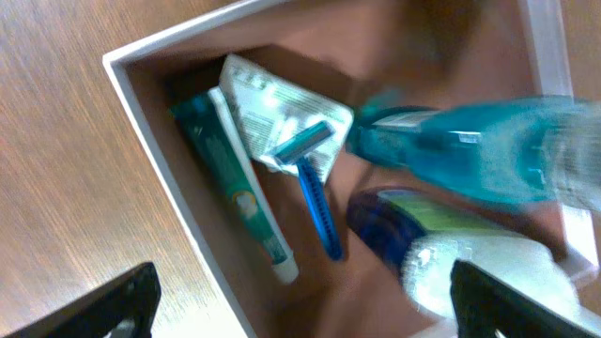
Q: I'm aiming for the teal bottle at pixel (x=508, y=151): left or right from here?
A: right
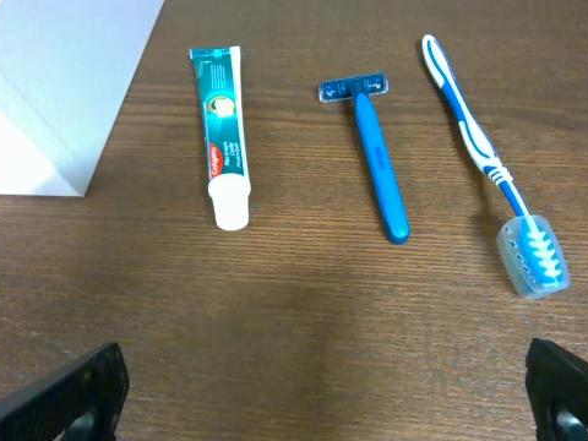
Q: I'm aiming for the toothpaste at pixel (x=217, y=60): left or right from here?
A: left
